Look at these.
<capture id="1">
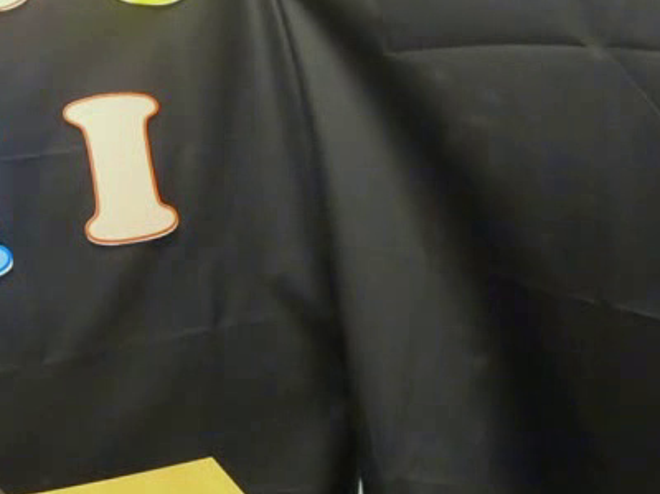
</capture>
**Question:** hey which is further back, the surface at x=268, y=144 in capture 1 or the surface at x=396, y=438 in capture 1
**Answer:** Of the pair the surface at x=268, y=144 in capture 1 and the surface at x=396, y=438 in capture 1, the one farther out is the surface at x=268, y=144 in capture 1.

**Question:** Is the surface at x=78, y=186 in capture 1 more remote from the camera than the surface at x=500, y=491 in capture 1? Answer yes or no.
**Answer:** yes

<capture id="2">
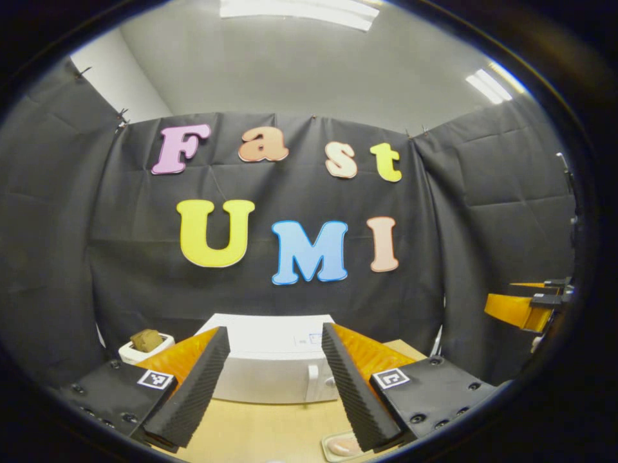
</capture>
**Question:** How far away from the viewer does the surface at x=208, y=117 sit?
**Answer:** From where the picture was taken, the surface at x=208, y=117 is about 97.5 cm away.

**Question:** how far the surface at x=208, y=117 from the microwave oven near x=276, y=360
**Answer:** The distance separating the surface at x=208, y=117 and the microwave oven near x=276, y=360 is roughly 140.6 cm.

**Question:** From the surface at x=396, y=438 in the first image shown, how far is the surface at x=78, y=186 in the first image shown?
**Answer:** From the surface at x=396, y=438 in the first image shown to the surface at x=78, y=186 in the first image shown it is 65.9 cm.

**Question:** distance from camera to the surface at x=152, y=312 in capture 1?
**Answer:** In camera coordinates, the surface at x=152, y=312 in capture 1 has a depth of 81.7 cm.

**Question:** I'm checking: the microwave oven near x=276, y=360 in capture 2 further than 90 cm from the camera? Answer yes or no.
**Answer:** no

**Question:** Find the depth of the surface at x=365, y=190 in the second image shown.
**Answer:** Looking through the camera, the surface at x=365, y=190 in the second image shown is about 110.1 cm away.

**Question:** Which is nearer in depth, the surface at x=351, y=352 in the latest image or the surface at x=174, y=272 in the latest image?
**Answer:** From the camera's viewpoint, the closer of the surface at x=351, y=352 in the latest image and the surface at x=174, y=272 in the latest image is the surface at x=351, y=352 in the latest image.

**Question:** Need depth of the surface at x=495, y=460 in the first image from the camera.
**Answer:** The surface at x=495, y=460 in the first image appears at a camera distance of 66.6 cm.

